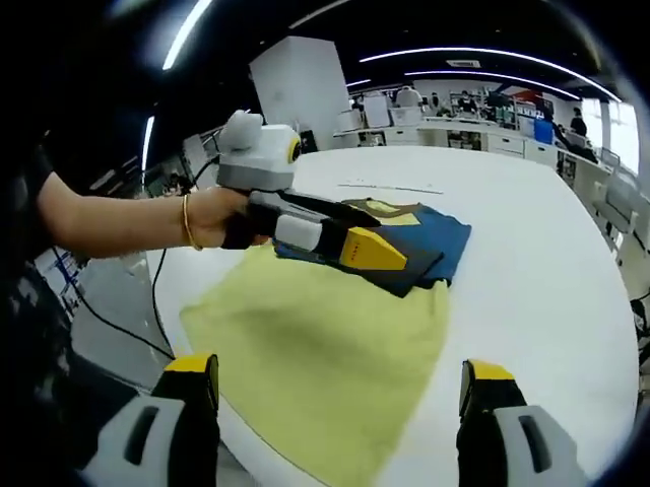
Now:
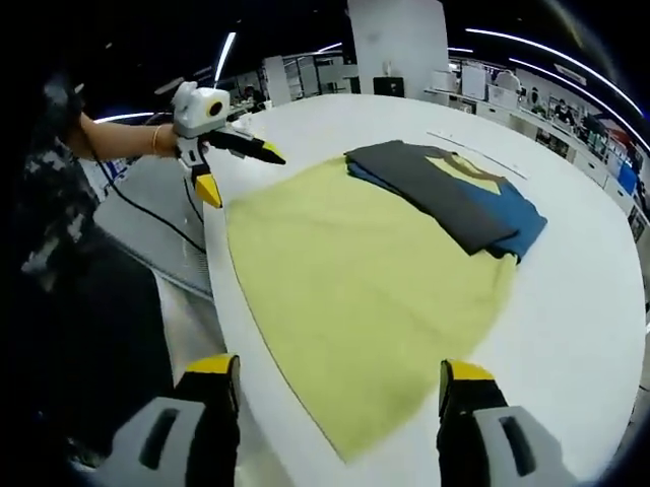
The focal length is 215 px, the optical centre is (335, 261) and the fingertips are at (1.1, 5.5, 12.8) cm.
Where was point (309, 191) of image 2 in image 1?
[247, 283]
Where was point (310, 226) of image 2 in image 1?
[257, 319]
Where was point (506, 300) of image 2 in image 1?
[446, 328]
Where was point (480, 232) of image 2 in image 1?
[407, 272]
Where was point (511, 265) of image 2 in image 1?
[443, 291]
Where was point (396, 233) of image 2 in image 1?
[330, 303]
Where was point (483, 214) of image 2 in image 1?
[407, 251]
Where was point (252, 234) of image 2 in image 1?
[211, 338]
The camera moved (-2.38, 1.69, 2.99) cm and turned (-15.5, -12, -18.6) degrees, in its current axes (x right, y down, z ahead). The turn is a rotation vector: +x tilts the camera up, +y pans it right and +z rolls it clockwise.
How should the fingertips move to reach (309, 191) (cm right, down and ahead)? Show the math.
Same point in image 1: (247, 283)
Lens distortion: too large to triangulate
Depth ≈ 31.2 cm
Right of the camera ≈ -4.0 cm
Down from the camera ≈ -10.6 cm
Offset = (right, down, depth) − fingertips = (-4.0, -10.6, 31.2) − (1.1, 5.5, 12.8) = (-5.1, -16.1, 18.4) cm
Between the fingers? no
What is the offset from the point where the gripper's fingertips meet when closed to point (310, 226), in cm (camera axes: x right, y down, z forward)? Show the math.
Same point in image 1: (257, 319)
Lens distortion: too large to triangulate
Depth ≈ 25.6 cm
Right of the camera = (x − centre x) × depth / focal length = (310 − 335) × 25.6 / 215 = -3.0 cm
Down from the camera = (y − centre y) × depth / focal length = (226 − 261) × 25.6 / 215 = -4.2 cm
Offset = (right, down, depth) − fingertips = (-3.0, -4.2, 25.6) − (1.1, 5.5, 12.8) = (-4.1, -9.7, 12.8) cm
Between the fingers? no
